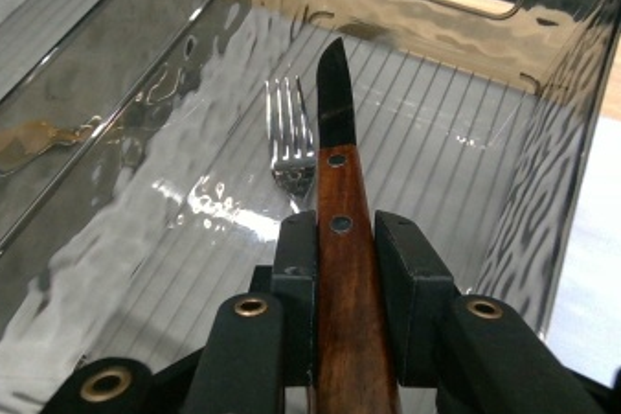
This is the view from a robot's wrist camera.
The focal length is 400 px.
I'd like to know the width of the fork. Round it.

The breadth of the fork is about 1 in.

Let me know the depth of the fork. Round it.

The estimated depth of the fork from the camera is 9 in.

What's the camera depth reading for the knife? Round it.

Judging by eye, the knife is 4 in from the camera.

